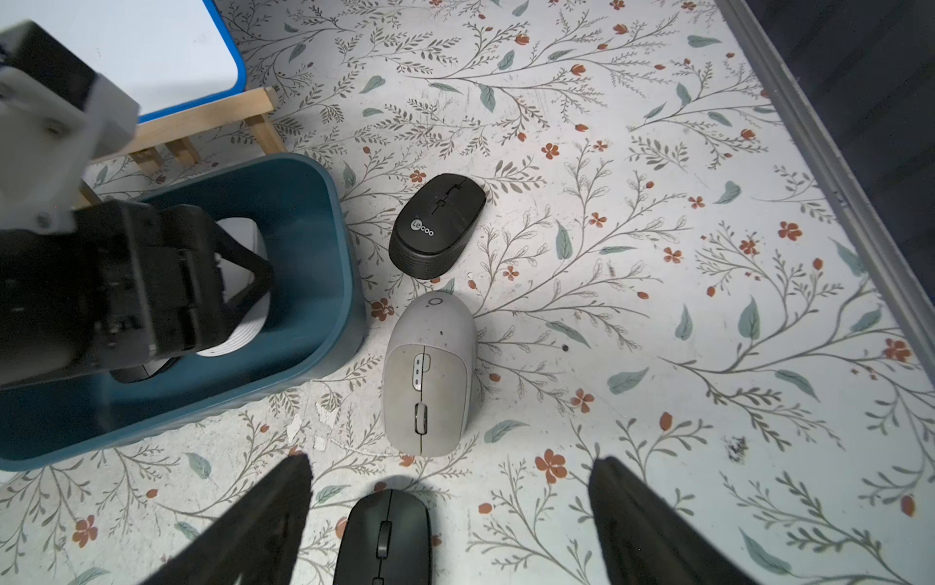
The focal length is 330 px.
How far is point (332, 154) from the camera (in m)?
0.33
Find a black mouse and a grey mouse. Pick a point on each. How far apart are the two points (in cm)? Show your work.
Black mouse: at (384, 555), depth ≈ 18.9 cm
Grey mouse: at (433, 340), depth ≈ 21.7 cm
Offset in the image plane ≈ 11.5 cm
Depth offset = 21.7 - 18.9 = 2.8 cm
Distance = sqrt(offset in the image plane^2 + depth offset^2) = sqrt(11.5^2 + 2.8^2) = 11.8 cm
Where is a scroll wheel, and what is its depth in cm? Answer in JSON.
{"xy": [420, 407], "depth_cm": 21.0}
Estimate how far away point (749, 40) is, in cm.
34.8
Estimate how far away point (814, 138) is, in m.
0.31
